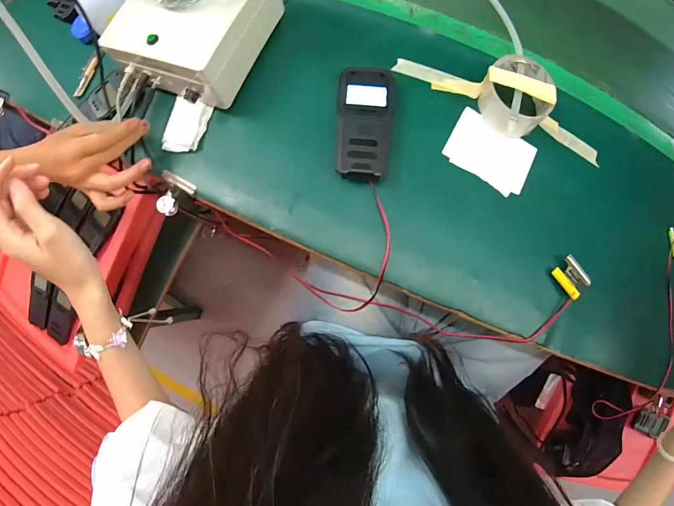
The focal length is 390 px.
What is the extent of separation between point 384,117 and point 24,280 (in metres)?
0.698

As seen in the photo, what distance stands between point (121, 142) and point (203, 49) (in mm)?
137

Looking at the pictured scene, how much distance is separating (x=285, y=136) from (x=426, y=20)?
0.770ft

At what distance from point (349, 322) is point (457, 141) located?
11.45 inches

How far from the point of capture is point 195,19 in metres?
0.325

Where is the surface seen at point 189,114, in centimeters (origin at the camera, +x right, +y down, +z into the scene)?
(-17.3, -15.9, 41.4)

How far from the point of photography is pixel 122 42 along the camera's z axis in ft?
1.073

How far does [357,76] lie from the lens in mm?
398

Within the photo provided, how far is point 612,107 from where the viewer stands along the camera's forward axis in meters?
0.398

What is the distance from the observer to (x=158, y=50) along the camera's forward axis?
1.071ft

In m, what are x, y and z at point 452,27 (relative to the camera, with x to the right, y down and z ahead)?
(0.151, -0.279, 0.420)

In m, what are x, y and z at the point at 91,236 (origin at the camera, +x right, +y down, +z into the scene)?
(-0.427, -0.018, 0.587)

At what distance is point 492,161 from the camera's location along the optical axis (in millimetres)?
406

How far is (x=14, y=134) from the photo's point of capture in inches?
24.97

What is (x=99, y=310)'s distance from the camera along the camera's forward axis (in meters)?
0.278

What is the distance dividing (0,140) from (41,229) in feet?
2.362

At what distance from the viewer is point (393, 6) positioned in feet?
1.375
